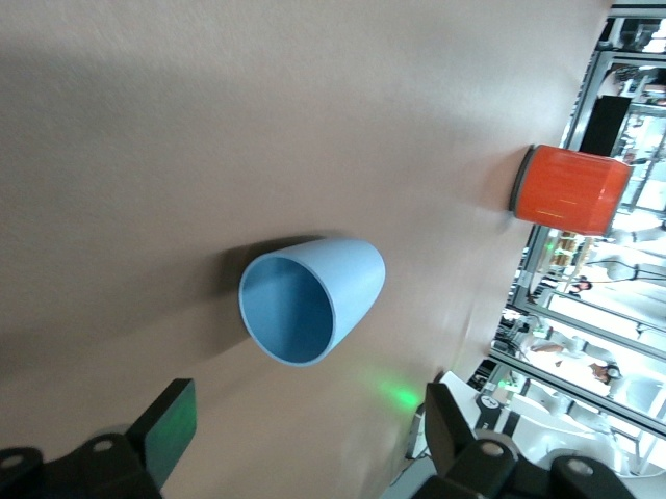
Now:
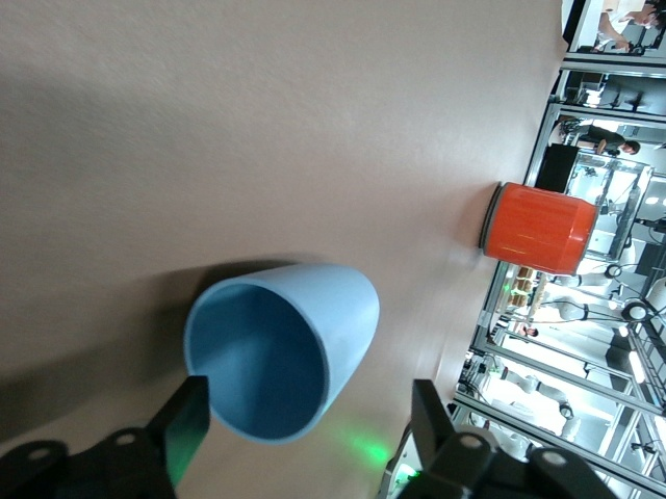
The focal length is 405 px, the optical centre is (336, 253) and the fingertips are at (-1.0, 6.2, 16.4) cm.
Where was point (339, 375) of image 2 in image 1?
[346, 322]
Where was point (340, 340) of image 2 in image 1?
[345, 296]
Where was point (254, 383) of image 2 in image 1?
[288, 326]
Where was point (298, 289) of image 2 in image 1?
[316, 260]
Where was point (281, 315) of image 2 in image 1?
[304, 278]
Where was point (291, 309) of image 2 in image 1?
[310, 274]
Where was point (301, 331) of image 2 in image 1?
[317, 289]
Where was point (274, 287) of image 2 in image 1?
[298, 259]
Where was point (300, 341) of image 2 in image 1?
[317, 296]
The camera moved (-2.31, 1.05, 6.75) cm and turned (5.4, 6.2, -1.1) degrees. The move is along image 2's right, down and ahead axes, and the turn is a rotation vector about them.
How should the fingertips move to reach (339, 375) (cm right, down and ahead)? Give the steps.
Same point in image 1: (346, 322)
Lens distortion: small
Without the rotation = (346, 322) rotated by (-5.4, -6.2, 1.1) degrees = (300, 362)
Disparity in x = 300 - 339 = -39 px
Pixels from centre = 300 - 336 = -36 px
Depth = (focal length · move right - pixels from centre · move ahead) / disparity = (405 · (-2.31) - (-36) · 6.75) / (-39) = (-935.55 - (-243)) / (-39) = -692.55 / (-39) = 17.8 cm
Right of the camera = (x - centre x) · depth / focal length = (339 - 336) · 17.8 / 405 = 0.1 cm
Down from the camera = (y - centre y) · depth / focal length = (375 - 253) · 17.8 / 405 = 5.4 cm
From the fingertips = (right, down, depth) - fingertips = (0.1, 5.4, 17.8) - (-1.0, 6.2, 16.4) = (1.1, -0.8, 1.4) cm
Between the fingers? maybe
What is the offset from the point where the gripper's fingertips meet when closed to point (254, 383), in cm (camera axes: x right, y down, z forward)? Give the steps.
Same point in image 1: (288, 326)
Lens distortion: small
Without the rotation = (288, 326) rotated by (-5.4, -6.2, 1.1) degrees = (239, 367)
Disparity in y = 367 - 383 = -16 px
Pixels from centre = 367 - 253 = 114 px
Depth = (focal length · move down - pixels from centre · move ahead) / disparity = (405 · 1.05 - 114 · 6.75) / (-16) = (425.25 - 769.5) / (-16) = -344.25 / (-16) = 21.5 cm
Right of the camera = (x - centre x) · depth / focal length = (254 - 336) · 21.5 / 405 = -4.4 cm
Down from the camera = (y - centre y) · depth / focal length = (383 - 253) · 21.5 / 405 = 6.9 cm
From the fingertips = (right, down, depth) - fingertips = (-4.4, 6.9, 21.5) - (-1.0, 6.2, 16.4) = (-3.4, 0.7, 5.1) cm
Between the fingers? no
